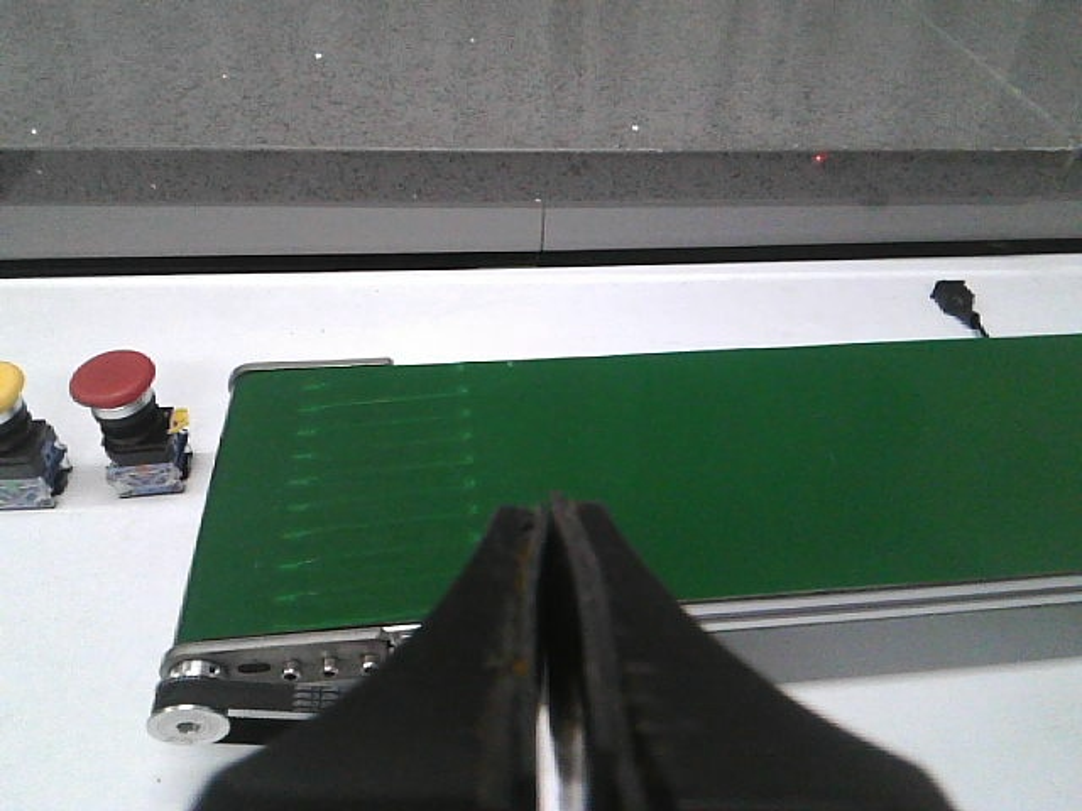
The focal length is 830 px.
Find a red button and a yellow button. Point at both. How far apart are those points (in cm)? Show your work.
Red button: at (114, 379), depth ≈ 40.1 cm
Yellow button: at (12, 379), depth ≈ 40.0 cm
Difference in the image plane ≈ 4.8 cm
Depth difference = 40.1 − 40.0 = 0.1 cm
Straight-line distance = √(difference in the image plane² + depth difference²) = √(4.8² + 0.1²) = 4.8 cm
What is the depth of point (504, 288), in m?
0.59
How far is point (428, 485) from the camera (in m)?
0.37
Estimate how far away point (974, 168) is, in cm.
58.7
